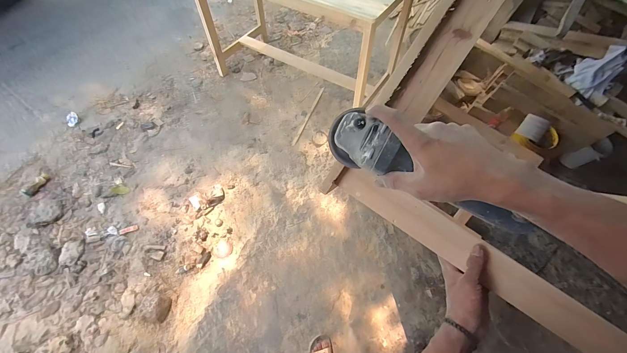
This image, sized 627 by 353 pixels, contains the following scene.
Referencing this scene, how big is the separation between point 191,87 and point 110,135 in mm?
632

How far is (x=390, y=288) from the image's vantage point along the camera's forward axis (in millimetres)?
1348

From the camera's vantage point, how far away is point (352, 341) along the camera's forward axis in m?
1.24

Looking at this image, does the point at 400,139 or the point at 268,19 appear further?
the point at 268,19

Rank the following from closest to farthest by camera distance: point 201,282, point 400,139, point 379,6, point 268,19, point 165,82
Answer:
point 400,139, point 379,6, point 201,282, point 165,82, point 268,19

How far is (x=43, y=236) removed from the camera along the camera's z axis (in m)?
1.46

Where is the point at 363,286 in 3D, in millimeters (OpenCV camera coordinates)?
(246, 545, 1339)

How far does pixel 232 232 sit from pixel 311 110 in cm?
96.8

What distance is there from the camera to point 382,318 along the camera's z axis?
1.28 meters

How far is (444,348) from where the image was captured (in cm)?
38.1

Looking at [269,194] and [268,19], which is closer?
[269,194]

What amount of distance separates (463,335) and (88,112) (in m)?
2.40

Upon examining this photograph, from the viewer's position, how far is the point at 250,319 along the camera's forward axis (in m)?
1.24

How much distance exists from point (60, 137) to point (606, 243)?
97.53 inches

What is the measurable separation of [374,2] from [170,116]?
150.2 cm

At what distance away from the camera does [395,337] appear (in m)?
1.25

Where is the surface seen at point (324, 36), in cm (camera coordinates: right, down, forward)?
(9.6, -123.3, 238.3)

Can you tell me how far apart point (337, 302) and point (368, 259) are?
26.2cm

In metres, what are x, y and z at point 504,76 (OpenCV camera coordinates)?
(1.180, -0.615, 1.676)

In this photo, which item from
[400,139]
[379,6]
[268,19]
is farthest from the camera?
[268,19]

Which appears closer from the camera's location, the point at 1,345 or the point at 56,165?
the point at 1,345

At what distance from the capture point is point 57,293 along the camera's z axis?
4.380 feet

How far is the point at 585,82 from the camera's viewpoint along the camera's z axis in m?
1.48
